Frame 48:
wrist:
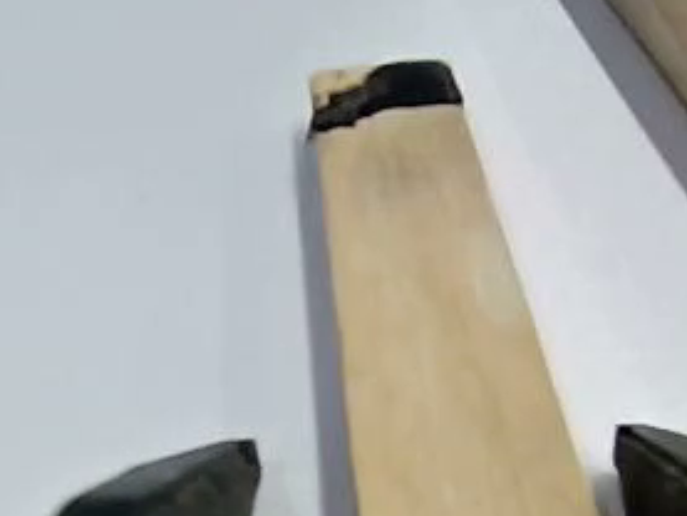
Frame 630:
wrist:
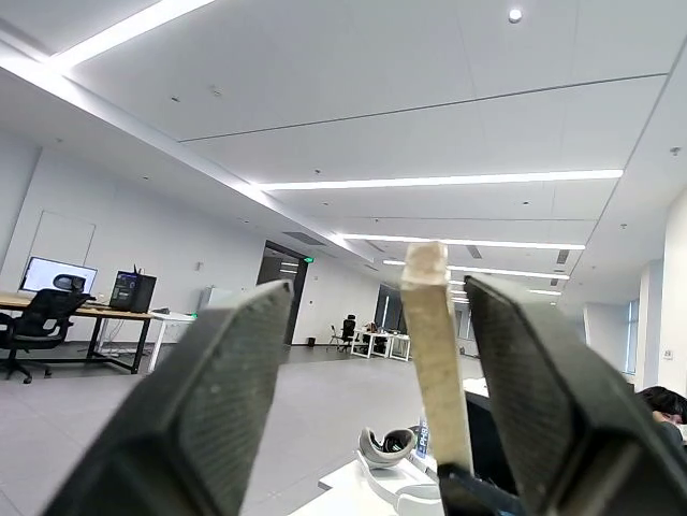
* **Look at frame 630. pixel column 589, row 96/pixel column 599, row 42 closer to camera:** pixel column 599, row 42
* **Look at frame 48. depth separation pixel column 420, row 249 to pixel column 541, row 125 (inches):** 1.8
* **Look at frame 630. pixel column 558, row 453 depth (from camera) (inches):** 2.4
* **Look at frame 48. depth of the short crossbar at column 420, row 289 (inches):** 4.3
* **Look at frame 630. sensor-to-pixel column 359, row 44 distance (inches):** 74.0
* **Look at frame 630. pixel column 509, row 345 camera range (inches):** 2.9
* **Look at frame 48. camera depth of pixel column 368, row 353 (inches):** 4.0
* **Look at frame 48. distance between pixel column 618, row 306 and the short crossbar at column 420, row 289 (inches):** 1.5
